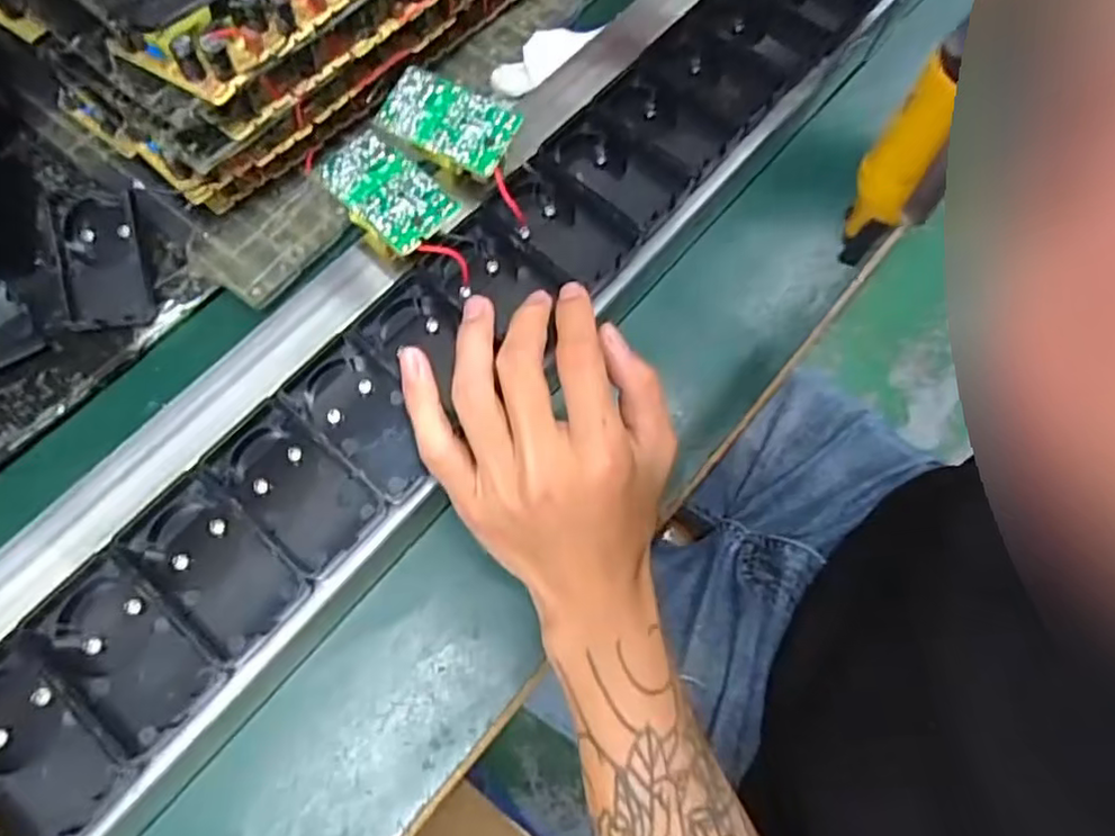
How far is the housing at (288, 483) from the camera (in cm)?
29.9
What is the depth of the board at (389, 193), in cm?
33.6
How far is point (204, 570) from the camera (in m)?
0.276
